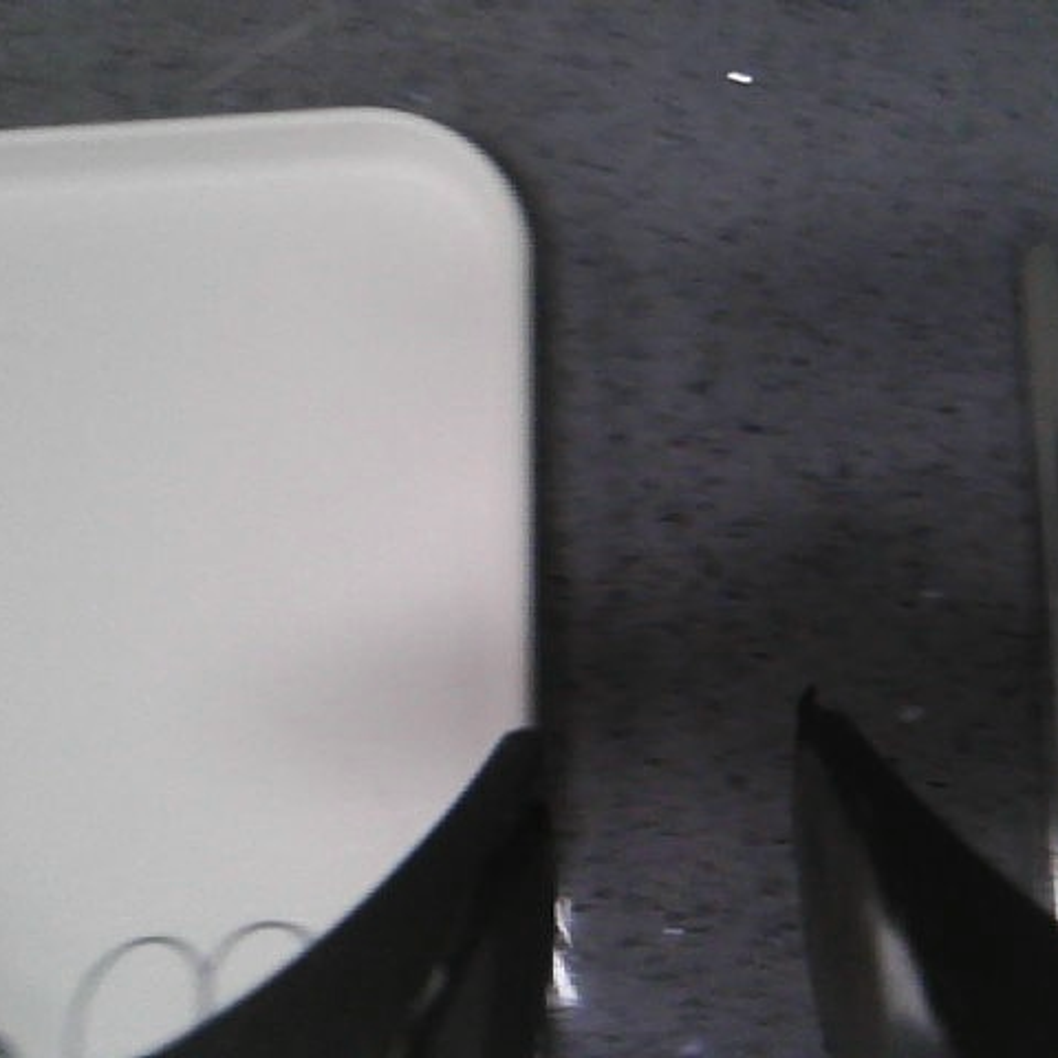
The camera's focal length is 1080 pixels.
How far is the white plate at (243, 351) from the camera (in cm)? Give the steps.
True span ≈ 15.8 cm
Edges: (242, 117), (242, 924)
Span in the image = 924 − 117 = 807 px
Distance = focal length × true span / span in the image = 1080 × 15.8 / 807 = 21.1 cm
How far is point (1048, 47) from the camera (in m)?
0.240
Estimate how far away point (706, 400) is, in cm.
22.7
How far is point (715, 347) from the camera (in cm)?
22.8
